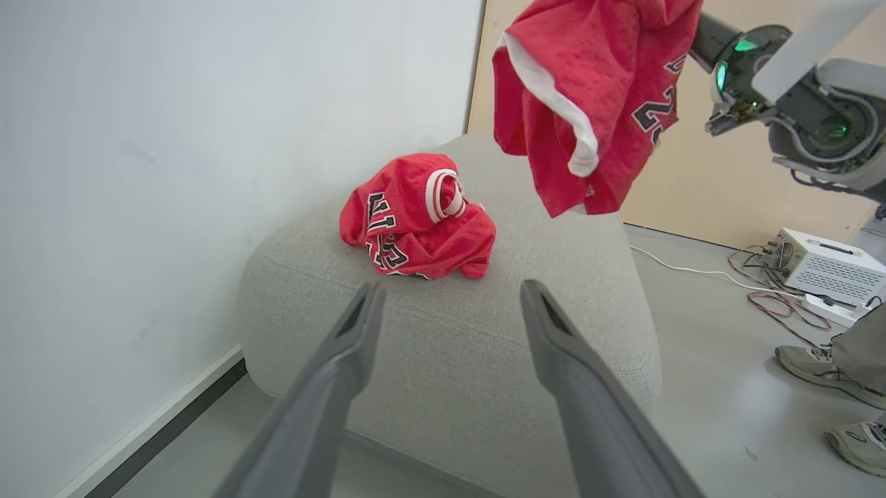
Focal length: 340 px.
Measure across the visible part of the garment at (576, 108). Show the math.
Physical size: about 13.0 cm
Endpoints: (495, 108), (675, 108)
Apparent size = 675 - 495 = 180 px
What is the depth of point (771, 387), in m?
0.773
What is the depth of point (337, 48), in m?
0.654
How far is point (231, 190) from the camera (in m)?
0.527
